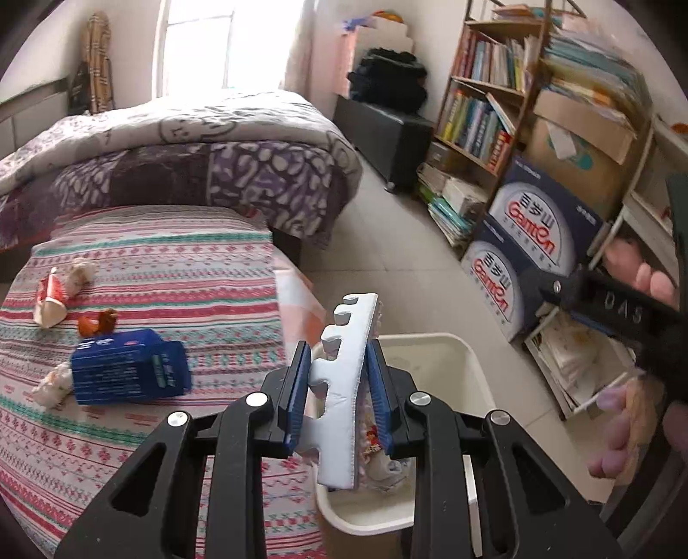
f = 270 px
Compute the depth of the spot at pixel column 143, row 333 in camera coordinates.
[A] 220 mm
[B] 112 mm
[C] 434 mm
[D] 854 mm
A
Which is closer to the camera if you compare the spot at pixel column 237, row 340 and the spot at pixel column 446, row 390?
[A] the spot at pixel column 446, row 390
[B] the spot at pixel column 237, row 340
B
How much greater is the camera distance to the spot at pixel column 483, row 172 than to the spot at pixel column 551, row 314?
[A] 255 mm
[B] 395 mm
B
